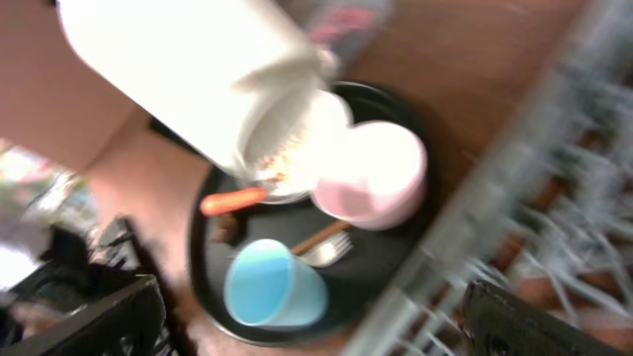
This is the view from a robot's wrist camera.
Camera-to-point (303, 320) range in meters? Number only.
0.311
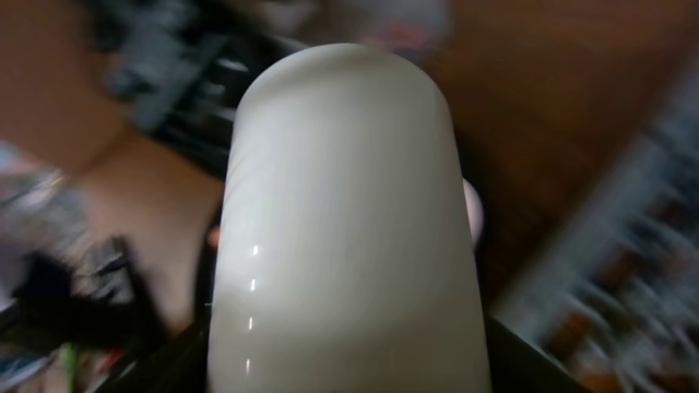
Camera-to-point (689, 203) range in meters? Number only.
0.252
